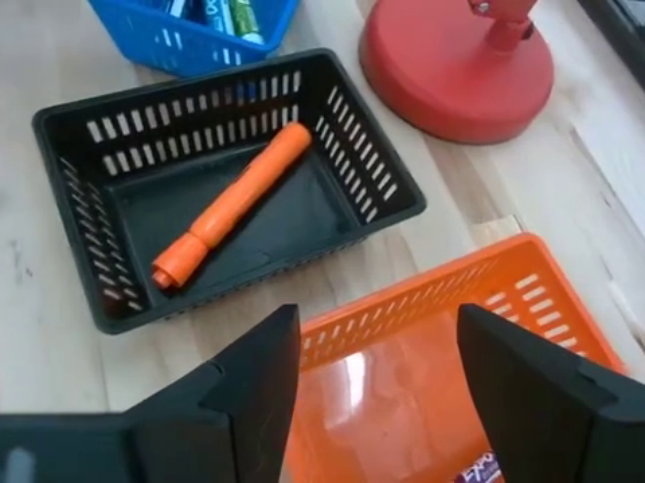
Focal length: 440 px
Input: how wide would u say the black tray @ <88, 161> is
Measure in cm. A rough figure will do.
Output: 15 cm
Input: Give the depth of the orange tray @ <444, 362> relative to the camera. Measure in cm. A rough figure will do.
Output: 24 cm
